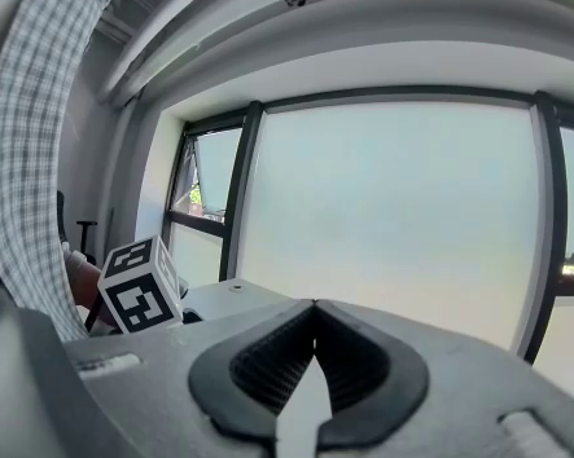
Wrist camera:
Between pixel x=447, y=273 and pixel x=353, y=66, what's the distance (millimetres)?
1080 mm
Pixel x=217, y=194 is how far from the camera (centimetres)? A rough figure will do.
152 cm
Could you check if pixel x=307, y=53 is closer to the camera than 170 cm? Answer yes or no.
yes
